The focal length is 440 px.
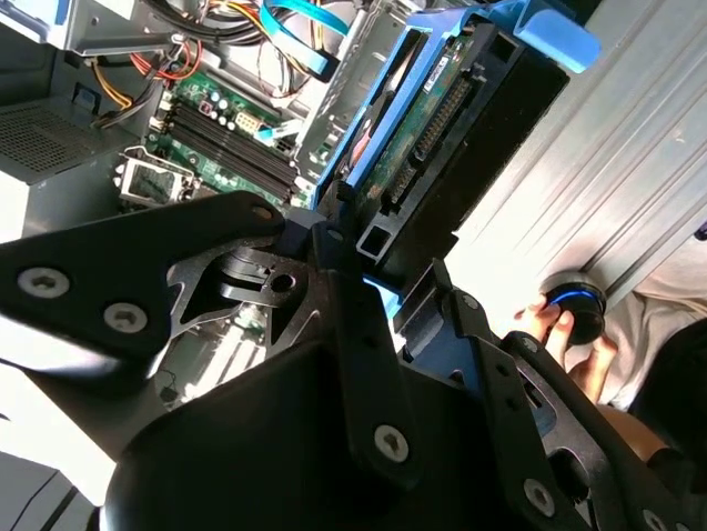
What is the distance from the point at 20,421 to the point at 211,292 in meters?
0.047

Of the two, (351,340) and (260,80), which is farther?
(260,80)

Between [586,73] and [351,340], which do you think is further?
[586,73]

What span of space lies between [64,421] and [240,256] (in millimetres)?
52

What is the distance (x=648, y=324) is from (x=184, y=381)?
719mm

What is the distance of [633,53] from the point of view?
0.365m

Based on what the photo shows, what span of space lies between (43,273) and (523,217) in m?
0.437

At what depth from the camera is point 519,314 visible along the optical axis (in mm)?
493

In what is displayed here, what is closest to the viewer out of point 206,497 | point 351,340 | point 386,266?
point 206,497

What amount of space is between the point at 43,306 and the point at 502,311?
485 millimetres

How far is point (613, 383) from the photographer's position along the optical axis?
74.3cm

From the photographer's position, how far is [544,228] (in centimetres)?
44.5

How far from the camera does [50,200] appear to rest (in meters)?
0.347

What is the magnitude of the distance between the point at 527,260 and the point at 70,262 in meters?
0.455

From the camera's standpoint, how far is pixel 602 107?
1.269 ft

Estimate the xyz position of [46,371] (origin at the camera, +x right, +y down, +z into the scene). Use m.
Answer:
(-0.046, 0.016, 0.065)

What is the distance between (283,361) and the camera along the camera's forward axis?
0.258 ft

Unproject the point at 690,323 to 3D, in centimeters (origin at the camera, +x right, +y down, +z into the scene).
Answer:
(52.8, 9.1, 68.3)

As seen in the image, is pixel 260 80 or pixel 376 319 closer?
pixel 376 319

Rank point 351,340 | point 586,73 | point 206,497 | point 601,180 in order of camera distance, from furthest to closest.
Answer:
point 601,180 → point 586,73 → point 351,340 → point 206,497

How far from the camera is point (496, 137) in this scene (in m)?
0.126

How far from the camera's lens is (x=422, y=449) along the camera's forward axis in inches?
2.68

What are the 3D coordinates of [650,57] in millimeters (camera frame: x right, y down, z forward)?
(249, -174, 364)
